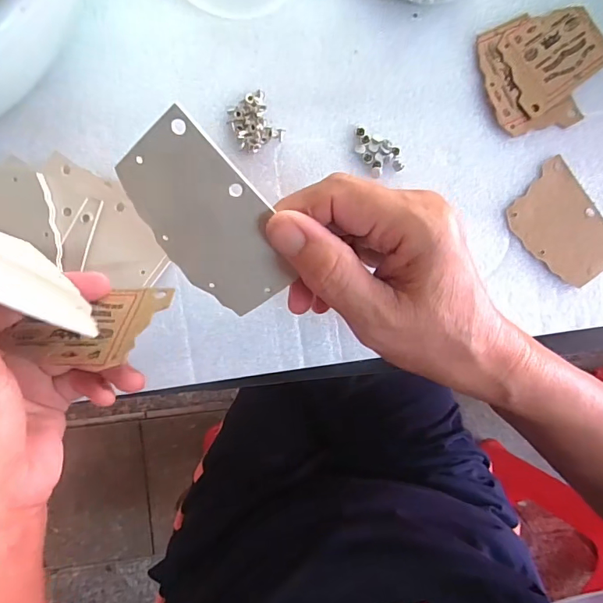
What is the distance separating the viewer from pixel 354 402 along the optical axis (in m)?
0.439

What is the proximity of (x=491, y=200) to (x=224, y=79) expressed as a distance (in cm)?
18.5

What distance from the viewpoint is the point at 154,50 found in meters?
0.291

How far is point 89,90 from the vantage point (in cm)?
28.2

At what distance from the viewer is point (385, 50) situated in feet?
1.005

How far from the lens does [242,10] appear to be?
0.301 m

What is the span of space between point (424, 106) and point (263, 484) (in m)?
0.338

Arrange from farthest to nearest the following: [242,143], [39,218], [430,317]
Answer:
[242,143] > [39,218] > [430,317]

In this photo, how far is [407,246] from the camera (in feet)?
0.597

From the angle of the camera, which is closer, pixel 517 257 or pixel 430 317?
pixel 430 317

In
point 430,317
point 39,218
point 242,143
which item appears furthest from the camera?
point 242,143

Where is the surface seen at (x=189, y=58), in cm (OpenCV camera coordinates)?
(-6.9, -14.7, 29.4)

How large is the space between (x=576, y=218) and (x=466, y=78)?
116 mm

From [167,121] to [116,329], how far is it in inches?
3.83

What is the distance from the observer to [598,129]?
1.037 feet

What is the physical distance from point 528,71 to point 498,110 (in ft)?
0.113

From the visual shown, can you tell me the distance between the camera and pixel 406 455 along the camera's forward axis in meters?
0.420

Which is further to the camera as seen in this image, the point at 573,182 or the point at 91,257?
the point at 573,182

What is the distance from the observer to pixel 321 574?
30.8 centimetres

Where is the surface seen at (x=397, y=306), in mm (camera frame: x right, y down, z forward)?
(40, 3, 189)

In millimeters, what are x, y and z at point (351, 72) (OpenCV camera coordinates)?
(32, -143, 302)

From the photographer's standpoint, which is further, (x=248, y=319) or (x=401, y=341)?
(x=248, y=319)

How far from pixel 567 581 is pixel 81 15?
1.356 metres
